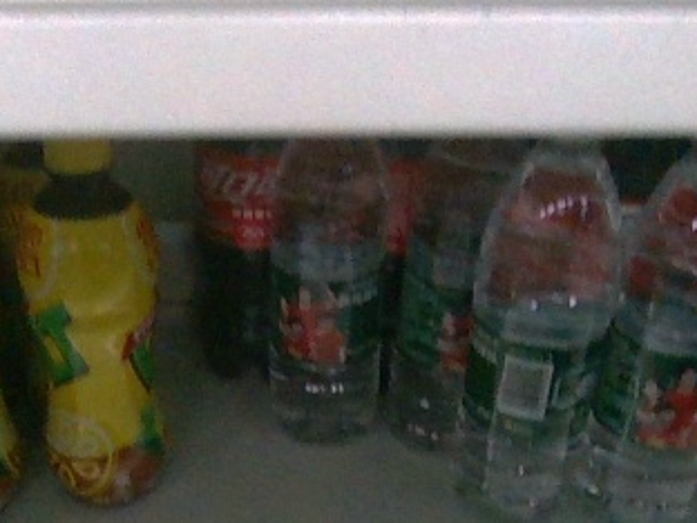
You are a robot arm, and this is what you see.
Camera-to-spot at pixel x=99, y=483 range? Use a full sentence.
The camera is separated from the spot at pixel x=99, y=483 by 44.9 cm.

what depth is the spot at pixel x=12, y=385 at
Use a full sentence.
The z-distance from the camera to the spot at pixel x=12, y=385 is 47.3 cm.

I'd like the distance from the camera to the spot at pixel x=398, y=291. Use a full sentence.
Along the camera's viewing axis, the spot at pixel x=398, y=291 is 51.7 cm out.

